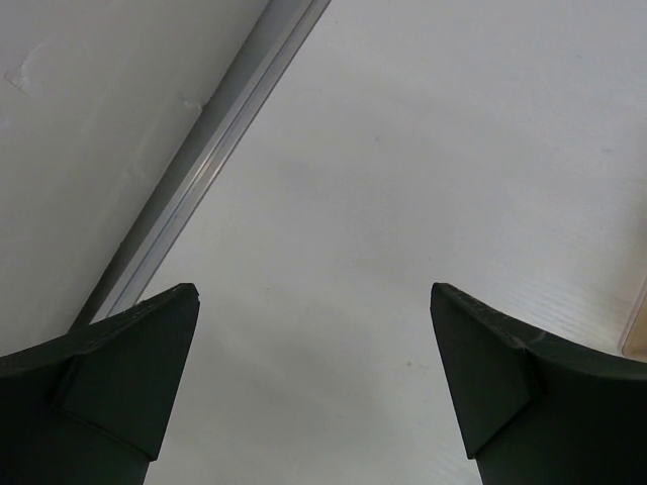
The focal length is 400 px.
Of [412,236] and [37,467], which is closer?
[37,467]

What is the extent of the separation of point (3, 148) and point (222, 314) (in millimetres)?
179

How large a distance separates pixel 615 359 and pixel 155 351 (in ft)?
0.375

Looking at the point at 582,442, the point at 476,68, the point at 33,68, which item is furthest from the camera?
the point at 476,68

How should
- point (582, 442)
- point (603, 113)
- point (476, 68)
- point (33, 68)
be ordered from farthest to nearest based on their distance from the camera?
point (476, 68) > point (603, 113) > point (33, 68) > point (582, 442)

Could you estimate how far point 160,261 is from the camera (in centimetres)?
31.1

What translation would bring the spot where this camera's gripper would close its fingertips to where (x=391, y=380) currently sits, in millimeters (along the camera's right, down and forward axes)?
(47, 68, 102)

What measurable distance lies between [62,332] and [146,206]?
0.455 feet

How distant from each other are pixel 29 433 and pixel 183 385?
22.5 centimetres

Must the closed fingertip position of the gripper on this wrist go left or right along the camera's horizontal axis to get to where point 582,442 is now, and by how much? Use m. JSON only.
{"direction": "right", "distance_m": 0.047}

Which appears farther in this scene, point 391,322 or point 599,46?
point 599,46

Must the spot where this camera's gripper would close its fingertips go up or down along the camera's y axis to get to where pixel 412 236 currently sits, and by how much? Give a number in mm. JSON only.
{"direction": "up", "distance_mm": 24}

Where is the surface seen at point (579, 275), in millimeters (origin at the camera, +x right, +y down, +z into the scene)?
(159, 17, 245)

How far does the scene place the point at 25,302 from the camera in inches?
12.51

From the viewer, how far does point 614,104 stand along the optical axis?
0.271m

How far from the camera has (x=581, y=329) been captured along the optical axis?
237mm

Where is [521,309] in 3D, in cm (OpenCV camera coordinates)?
(12.2, 3.9, 24.7)

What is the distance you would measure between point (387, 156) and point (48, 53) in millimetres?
235

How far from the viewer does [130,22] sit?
289 millimetres

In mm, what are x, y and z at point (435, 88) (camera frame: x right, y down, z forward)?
(84, -123, 303)

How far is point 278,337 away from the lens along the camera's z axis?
274 millimetres

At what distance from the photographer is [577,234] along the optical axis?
0.252 m

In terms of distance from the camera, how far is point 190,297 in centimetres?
14.8

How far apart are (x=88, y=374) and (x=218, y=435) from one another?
0.206m

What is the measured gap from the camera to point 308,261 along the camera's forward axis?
0.285 m

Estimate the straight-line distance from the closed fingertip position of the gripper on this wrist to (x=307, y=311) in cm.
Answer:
12.8

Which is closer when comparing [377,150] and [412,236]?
[412,236]
